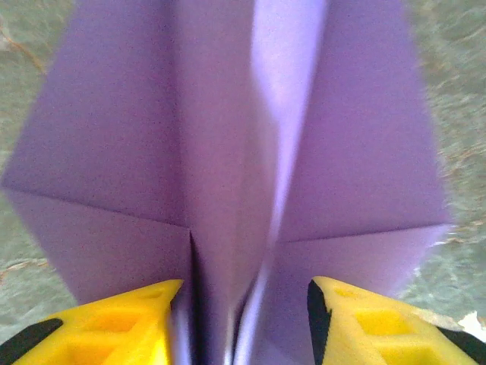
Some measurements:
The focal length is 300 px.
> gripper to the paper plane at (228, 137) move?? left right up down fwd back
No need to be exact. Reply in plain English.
In gripper coordinates, the offset from the fingertips to the paper plane at (228, 137) is 1 cm left, 4 cm up and 3 cm forward.
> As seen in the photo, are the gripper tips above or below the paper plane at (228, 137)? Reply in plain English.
In the photo, the gripper tips are below the paper plane at (228, 137).
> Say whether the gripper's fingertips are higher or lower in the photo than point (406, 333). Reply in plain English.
The gripper's fingertips are higher in the photo.
